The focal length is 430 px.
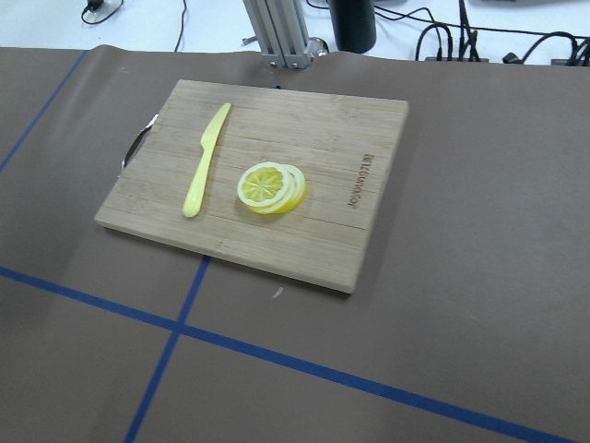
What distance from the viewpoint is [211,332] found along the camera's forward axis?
1.403 feet

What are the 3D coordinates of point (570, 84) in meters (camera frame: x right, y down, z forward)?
(0.304, -0.150, 0.471)

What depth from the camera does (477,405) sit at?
342mm

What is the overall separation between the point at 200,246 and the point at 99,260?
13.9cm

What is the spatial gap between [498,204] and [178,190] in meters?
0.353

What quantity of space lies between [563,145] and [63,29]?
42.57 inches

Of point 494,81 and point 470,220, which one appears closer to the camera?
point 470,220

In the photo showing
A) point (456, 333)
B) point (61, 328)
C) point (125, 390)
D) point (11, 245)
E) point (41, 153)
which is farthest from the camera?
point (41, 153)

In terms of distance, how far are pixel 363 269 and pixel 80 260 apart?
0.340m

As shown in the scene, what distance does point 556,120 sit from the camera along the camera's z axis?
1.486 feet

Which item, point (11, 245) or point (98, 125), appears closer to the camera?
point (11, 245)

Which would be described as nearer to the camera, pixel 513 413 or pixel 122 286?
pixel 513 413

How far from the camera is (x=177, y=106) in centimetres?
58.8

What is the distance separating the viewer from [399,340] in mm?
381

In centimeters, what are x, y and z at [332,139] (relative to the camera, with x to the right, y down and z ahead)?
(4.2, -9.3, 49.3)

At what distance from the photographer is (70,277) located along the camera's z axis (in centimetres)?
50.6

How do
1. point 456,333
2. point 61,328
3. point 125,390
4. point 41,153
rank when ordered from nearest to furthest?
point 456,333, point 125,390, point 61,328, point 41,153

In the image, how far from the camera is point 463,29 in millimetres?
615

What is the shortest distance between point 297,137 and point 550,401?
1.170 feet

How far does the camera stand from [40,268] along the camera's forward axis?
524mm

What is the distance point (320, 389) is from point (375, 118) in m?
0.300

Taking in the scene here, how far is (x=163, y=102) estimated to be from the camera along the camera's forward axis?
0.623 meters

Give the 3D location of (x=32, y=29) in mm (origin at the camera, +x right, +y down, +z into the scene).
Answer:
(-653, -471, 1051)
